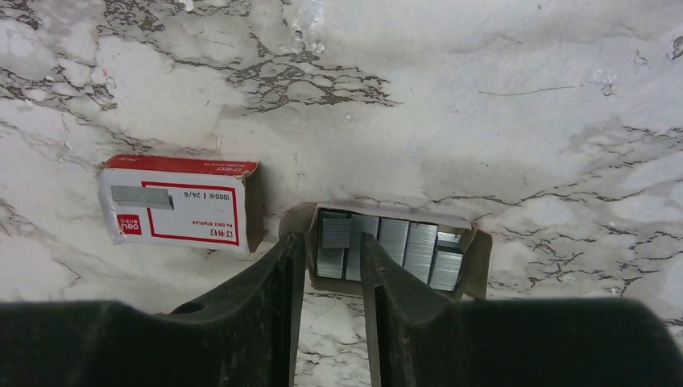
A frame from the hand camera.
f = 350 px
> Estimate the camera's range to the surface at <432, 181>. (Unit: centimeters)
15.2 centimeters or so.
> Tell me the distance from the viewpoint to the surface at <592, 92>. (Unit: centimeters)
It's about 13.3 centimeters away.
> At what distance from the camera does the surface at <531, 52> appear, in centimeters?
Maybe 13.0 centimeters.
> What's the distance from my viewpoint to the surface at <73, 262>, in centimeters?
Maybe 18.9 centimeters.
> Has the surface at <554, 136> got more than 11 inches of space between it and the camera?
No
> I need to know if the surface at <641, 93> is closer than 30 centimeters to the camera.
Yes
